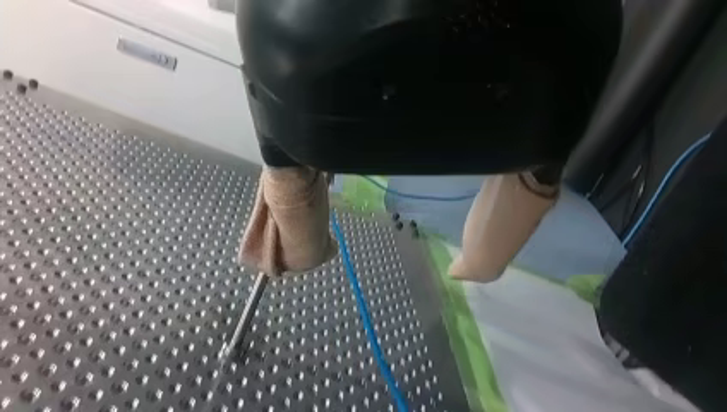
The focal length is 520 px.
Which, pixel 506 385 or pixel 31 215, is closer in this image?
pixel 31 215

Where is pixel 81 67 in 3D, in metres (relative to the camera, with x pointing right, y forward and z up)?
(-0.561, 1.018, 0.300)

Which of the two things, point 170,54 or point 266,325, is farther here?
point 170,54

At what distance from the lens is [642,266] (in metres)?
0.737

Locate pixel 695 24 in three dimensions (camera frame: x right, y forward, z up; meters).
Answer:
(0.653, 1.044, 0.395)

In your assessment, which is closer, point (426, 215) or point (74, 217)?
point (74, 217)

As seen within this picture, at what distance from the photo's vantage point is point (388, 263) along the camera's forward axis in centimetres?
61.3

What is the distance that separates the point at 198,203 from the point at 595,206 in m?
0.981

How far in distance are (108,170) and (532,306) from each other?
538 millimetres

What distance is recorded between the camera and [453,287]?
0.629 m

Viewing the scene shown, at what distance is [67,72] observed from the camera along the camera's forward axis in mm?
1010

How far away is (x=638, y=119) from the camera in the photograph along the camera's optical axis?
1153mm

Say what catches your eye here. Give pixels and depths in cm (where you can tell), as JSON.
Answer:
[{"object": "blue cable", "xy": [366, 316]}, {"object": "thin metal post", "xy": [244, 316], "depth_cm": 36.0}]

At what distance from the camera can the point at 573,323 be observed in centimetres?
71.6

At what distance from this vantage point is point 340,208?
70.6 centimetres

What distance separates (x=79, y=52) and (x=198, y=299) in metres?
0.843

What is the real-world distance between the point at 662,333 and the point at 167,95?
3.210ft

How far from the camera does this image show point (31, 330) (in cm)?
31.7
